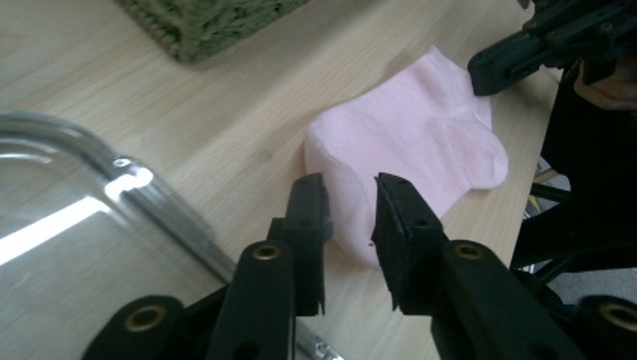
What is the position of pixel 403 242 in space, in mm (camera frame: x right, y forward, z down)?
(20, 76, 15)

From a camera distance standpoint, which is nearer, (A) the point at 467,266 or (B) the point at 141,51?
(A) the point at 467,266

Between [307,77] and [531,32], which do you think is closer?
[307,77]

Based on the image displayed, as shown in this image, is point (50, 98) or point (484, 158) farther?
point (484, 158)

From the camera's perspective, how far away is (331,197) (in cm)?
12.3

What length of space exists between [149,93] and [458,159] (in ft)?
0.543

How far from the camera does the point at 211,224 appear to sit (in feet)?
0.402

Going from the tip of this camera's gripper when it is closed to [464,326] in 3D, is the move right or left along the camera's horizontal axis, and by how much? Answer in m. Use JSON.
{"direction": "right", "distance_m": 0.017}

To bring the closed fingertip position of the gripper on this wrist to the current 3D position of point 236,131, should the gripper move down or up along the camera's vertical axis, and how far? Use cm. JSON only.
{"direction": "up", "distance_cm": 2.8}

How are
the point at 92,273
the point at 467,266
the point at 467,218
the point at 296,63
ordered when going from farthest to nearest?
the point at 467,218
the point at 296,63
the point at 92,273
the point at 467,266

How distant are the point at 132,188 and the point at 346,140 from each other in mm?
94

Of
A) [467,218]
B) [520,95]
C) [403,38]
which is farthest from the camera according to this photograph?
[520,95]

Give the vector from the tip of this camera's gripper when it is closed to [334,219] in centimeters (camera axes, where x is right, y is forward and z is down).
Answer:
(-0.4, 0.9, 0.7)

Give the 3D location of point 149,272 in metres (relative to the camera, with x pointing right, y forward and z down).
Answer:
(-0.056, 0.106, 0.030)

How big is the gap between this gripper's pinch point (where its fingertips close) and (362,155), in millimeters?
55

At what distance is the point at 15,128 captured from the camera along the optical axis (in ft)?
0.329

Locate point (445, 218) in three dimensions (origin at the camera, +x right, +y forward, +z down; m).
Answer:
(0.072, 0.186, 0.022)

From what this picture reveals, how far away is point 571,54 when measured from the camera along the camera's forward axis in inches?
7.47

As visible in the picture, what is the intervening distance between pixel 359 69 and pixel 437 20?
11.0 centimetres

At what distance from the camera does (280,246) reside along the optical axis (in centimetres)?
7.2

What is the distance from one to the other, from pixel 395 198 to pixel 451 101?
5.46 inches

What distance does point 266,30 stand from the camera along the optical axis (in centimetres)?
16.4

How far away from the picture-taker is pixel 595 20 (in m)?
0.184

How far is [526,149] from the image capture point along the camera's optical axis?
25.6 centimetres

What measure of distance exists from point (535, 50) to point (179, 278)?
9.04 inches

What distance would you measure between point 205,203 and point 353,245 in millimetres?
58

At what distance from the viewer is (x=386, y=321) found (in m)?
0.147
